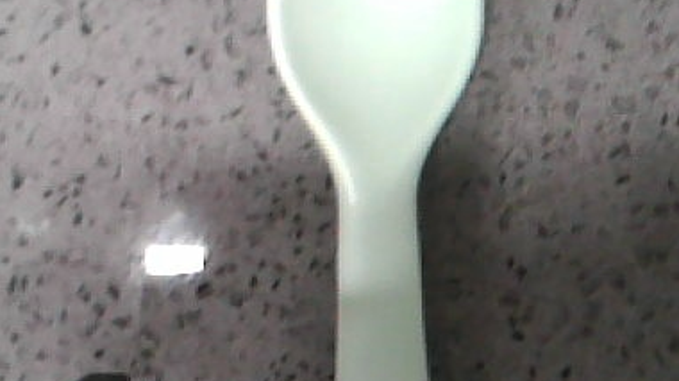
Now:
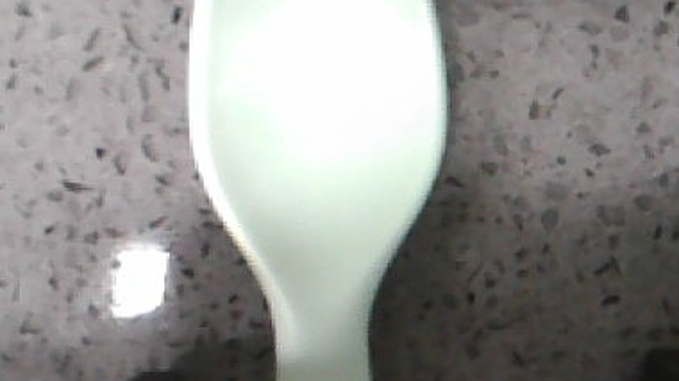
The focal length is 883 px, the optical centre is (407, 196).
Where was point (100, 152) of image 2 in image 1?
[190, 50]
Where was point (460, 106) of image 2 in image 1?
[494, 9]
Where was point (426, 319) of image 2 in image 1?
[464, 193]
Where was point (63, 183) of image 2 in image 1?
[158, 77]
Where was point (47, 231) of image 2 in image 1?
[144, 119]
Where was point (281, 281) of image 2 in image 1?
[343, 150]
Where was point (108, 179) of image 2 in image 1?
[195, 74]
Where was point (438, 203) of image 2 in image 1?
[475, 92]
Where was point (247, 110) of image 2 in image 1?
[316, 4]
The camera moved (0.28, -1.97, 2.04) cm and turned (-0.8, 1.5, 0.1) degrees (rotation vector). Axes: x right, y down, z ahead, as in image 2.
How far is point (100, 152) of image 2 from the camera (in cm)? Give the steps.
In image 1: (190, 50)
Lens distortion: small
With the camera's turn undone = (190, 50) rotated by (0.8, -1.5, -0.1) degrees = (164, 37)
Shift in y = 37 - 152 = -115 px
Pixels from centre = 37 - 196 = -159 px
Depth = (focal length * move down - pixels from centre * move ahead) / shift = (883 * (-1.97) - (-159) * 2.04) / (-115) = (-1739.51 - (-324.36)) / (-115) = -1415.15 / (-115) = 12.3 cm
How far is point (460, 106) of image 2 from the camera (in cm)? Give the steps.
In image 1: (494, 9)
Lens distortion: small
With the camera's turn undone = (494, 9) rotated by (0.8, -1.5, -0.1) degrees = (471, -4)
Shift in y = -4 - 106 = -110 px
Pixels from centre = -4 - 196 = -200 px
Depth = (focal length * move down - pixels from centre * move ahead) / shift = (883 * (-1.97) - (-200) * 2.04) / (-110) = (-1739.51 - (-408)) / (-110) = -1331.51 / (-110) = 12.1 cm
